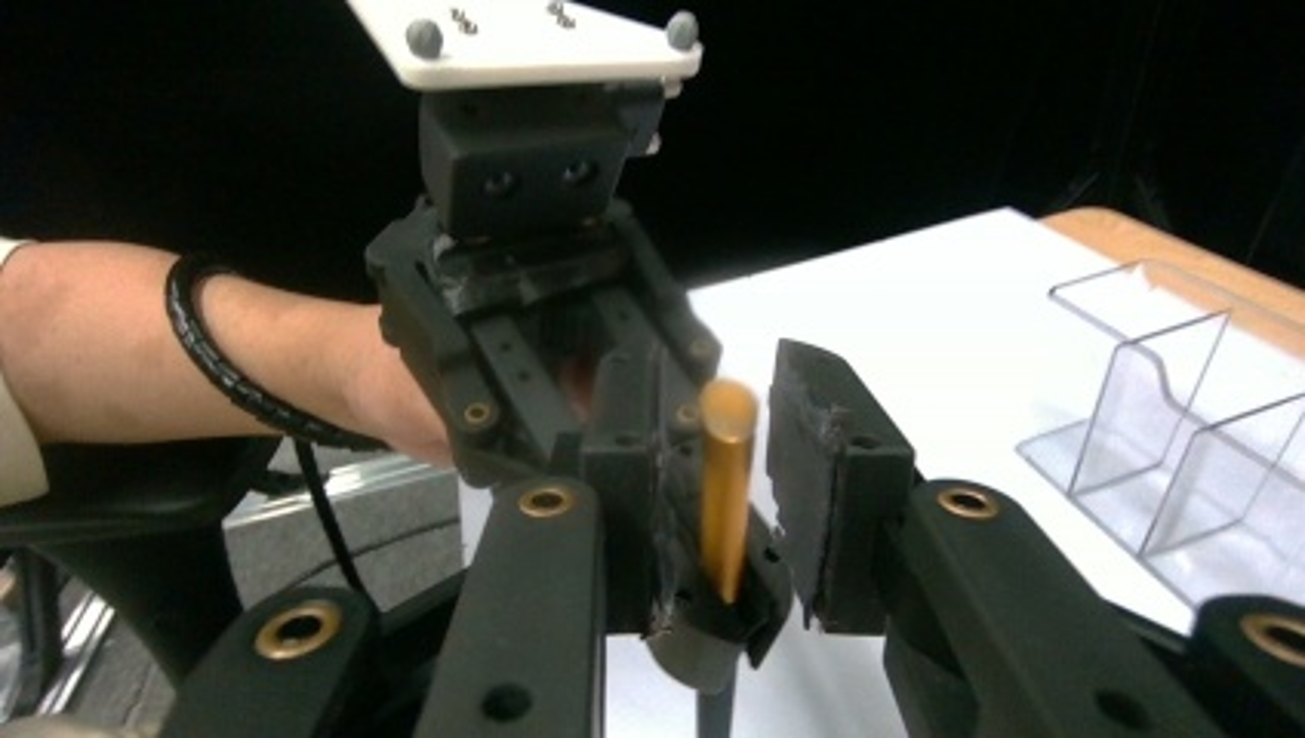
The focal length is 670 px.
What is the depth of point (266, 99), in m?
0.955
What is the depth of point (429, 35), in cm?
13.5
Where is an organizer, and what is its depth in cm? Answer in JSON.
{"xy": [1177, 465], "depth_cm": 26.9}
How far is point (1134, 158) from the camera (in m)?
1.359
